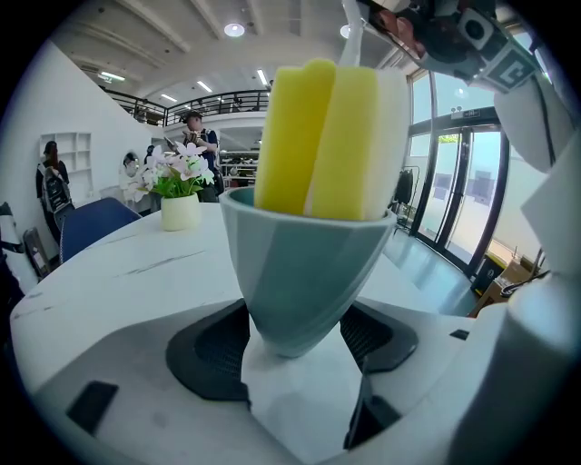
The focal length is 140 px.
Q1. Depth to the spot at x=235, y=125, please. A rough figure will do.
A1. 3330 mm.

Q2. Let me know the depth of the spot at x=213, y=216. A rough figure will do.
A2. 379 mm.

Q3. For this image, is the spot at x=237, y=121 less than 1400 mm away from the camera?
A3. No.

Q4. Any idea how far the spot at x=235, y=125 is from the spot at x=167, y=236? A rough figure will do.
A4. 4677 mm.

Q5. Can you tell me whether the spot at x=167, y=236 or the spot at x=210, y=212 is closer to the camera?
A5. The spot at x=167, y=236.

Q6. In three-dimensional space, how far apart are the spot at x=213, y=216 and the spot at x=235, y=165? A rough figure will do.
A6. 4499 mm.

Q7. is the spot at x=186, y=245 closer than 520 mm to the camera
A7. Yes.

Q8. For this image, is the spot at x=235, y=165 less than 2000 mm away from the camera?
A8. No.

